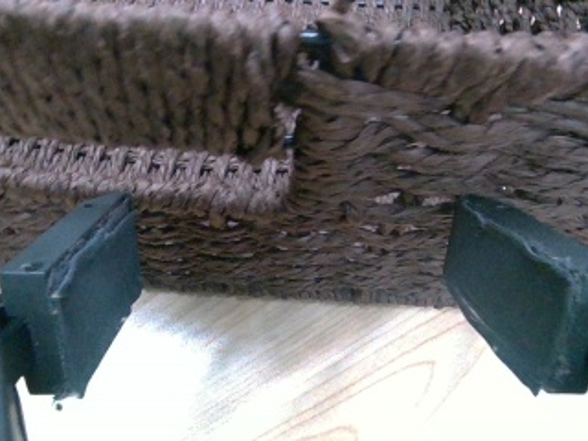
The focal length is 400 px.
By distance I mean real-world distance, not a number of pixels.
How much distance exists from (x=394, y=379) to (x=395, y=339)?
1.5cm

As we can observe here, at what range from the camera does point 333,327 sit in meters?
0.163

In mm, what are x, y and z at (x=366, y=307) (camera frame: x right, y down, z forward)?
(30, 36, 168)

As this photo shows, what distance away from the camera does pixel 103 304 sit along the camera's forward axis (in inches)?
3.10

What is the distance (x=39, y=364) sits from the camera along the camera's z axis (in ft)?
0.219

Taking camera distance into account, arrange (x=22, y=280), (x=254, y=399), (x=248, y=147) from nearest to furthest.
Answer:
(x=22, y=280) → (x=248, y=147) → (x=254, y=399)

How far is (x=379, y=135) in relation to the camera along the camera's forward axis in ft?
0.280

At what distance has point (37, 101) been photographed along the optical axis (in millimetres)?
79

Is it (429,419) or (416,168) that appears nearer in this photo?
(416,168)

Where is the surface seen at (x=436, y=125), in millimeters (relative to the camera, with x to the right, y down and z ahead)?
(29, -19, 83)

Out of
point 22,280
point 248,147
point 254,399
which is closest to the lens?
point 22,280

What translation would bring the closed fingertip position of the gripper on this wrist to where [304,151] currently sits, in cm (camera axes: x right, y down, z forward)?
(0.4, -1.1, -1.9)

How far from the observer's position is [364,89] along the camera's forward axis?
0.075 meters

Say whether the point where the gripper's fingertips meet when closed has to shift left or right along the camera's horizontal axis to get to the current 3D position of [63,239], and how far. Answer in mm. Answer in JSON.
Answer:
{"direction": "left", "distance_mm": 41}

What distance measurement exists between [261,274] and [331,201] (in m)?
0.054

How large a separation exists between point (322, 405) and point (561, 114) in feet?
0.392

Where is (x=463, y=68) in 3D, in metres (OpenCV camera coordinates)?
(0.030, -0.027, 0.072)

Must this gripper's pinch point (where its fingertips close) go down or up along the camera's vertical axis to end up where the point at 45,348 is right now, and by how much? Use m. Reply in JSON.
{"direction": "down", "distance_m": 0.027}

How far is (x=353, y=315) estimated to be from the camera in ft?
0.544

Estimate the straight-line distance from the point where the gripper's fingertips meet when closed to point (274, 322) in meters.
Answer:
0.071

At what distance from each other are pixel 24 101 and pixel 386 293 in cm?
13.3

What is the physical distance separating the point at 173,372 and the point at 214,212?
7.3 cm

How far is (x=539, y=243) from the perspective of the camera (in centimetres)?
7.4

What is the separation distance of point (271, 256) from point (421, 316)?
73mm

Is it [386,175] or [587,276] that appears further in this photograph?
[386,175]

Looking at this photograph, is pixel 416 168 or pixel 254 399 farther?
pixel 254 399

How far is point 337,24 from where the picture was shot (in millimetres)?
67
